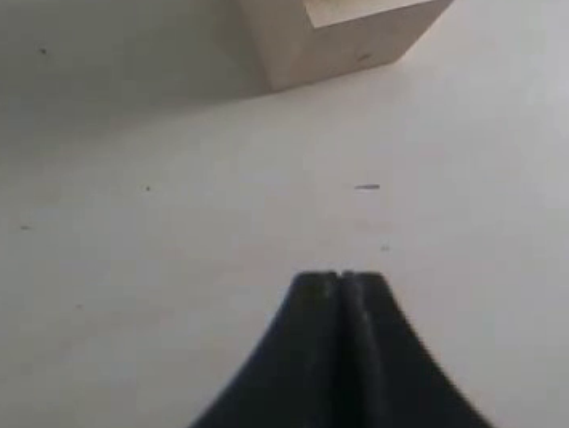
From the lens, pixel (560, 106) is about 45 cm away.
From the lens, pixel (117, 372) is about 36 cm away.
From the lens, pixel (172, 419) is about 36 cm away.
